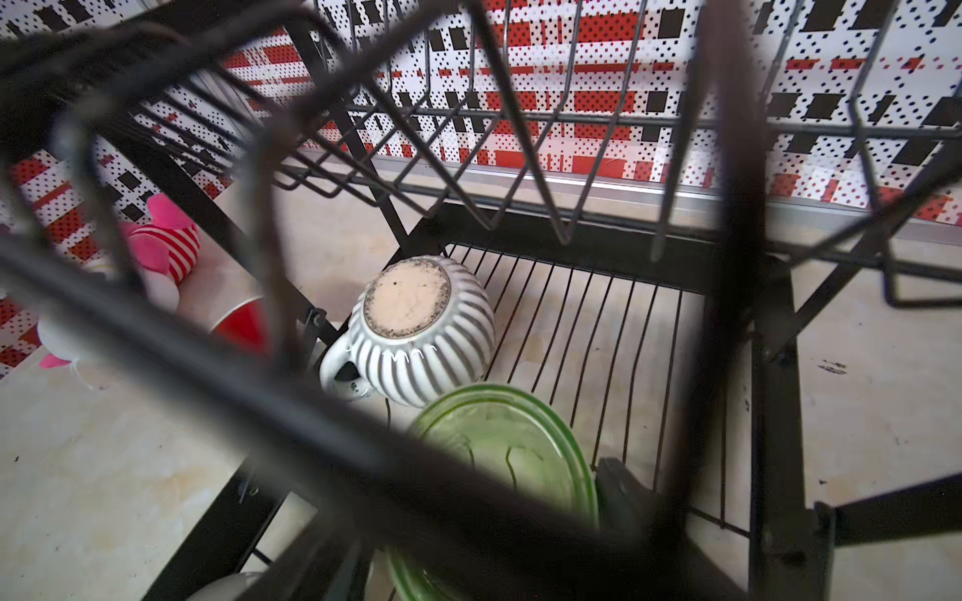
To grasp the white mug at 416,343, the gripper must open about 10 centimetres.
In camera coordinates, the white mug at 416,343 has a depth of 21 centimetres.
